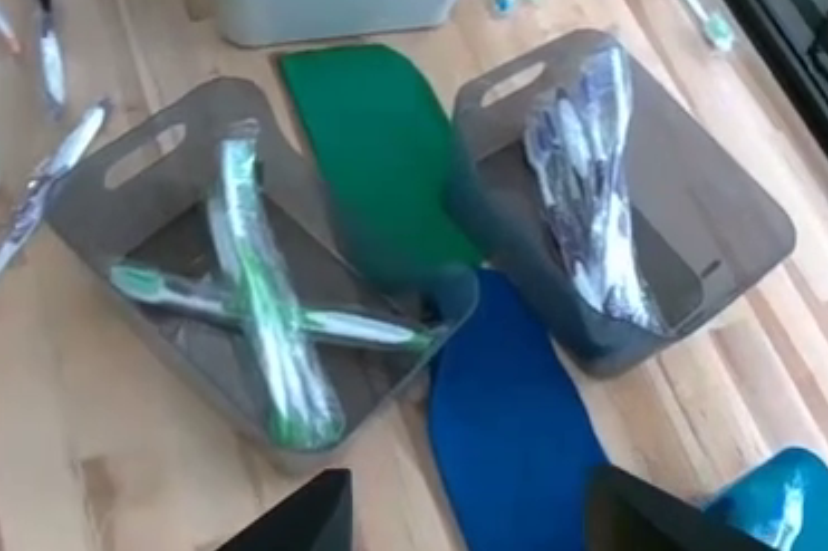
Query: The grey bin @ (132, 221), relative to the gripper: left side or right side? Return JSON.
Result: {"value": "left"}
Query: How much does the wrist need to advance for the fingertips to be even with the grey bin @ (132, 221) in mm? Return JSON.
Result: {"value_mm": 325}
